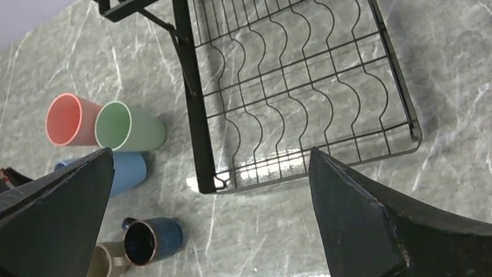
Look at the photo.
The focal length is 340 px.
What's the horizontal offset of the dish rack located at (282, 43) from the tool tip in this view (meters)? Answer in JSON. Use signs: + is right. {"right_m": 0.10}
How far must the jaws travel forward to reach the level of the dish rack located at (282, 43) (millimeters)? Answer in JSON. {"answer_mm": 347}
